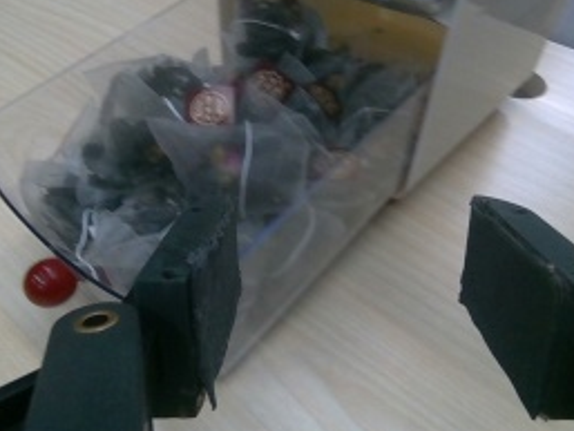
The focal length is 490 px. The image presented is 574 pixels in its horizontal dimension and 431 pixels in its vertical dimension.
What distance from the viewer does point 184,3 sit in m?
0.22

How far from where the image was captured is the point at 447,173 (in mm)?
265

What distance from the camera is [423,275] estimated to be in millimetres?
218

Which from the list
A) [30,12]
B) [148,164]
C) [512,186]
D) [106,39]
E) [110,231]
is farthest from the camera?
[30,12]

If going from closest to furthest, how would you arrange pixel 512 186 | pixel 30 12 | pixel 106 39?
pixel 512 186 < pixel 106 39 < pixel 30 12

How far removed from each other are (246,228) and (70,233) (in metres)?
0.06

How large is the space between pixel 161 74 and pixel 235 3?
0.06 meters

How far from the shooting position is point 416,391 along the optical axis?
0.18 meters

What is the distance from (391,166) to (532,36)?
0.416ft

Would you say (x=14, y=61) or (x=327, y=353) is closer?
(x=327, y=353)

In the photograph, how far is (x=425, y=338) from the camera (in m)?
0.20

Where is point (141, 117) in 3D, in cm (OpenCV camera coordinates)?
(-5.5, -3.7, 18.4)

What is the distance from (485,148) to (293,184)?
0.492ft

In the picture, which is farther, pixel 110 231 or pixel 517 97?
pixel 517 97

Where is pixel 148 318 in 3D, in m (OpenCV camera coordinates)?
(-0.020, 0.015, 0.072)

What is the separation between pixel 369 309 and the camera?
20.5cm

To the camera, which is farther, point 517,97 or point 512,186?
point 517,97

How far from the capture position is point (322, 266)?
20.0cm

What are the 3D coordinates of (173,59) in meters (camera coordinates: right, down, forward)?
(-0.050, -0.069, 0.213)

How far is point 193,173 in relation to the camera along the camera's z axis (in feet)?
0.61

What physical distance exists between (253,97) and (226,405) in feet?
0.39

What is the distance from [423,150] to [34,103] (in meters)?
0.16

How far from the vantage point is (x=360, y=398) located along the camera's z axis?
18.0 centimetres
